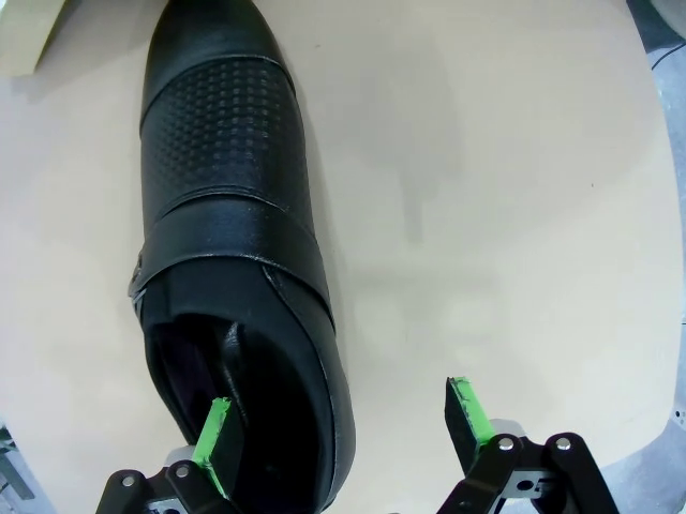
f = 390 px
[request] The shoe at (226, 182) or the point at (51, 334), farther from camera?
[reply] the point at (51, 334)
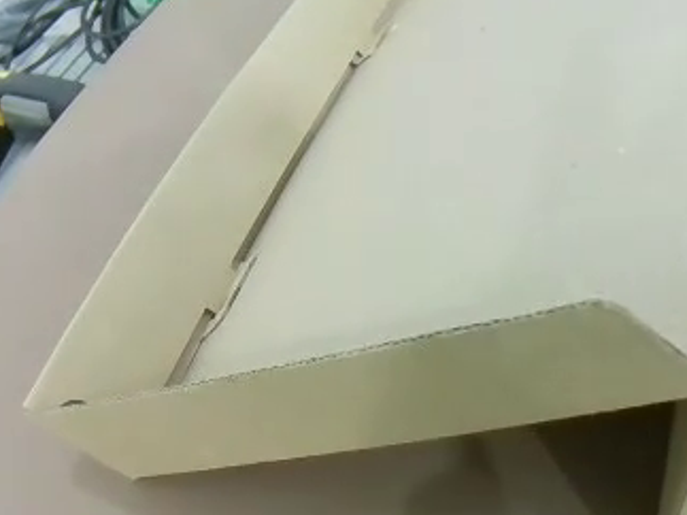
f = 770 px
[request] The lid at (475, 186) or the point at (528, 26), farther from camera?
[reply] the point at (528, 26)
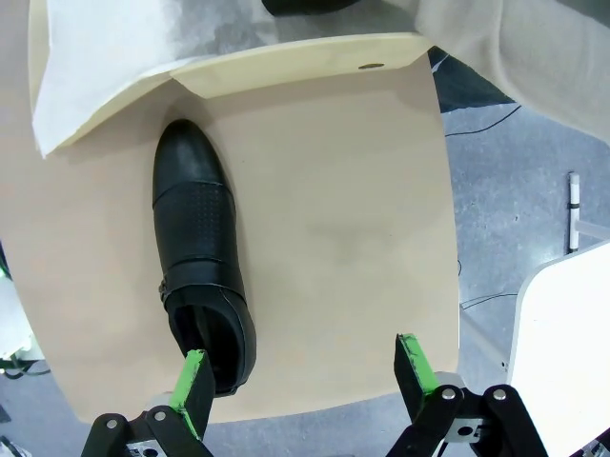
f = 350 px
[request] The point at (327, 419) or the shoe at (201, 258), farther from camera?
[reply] the point at (327, 419)
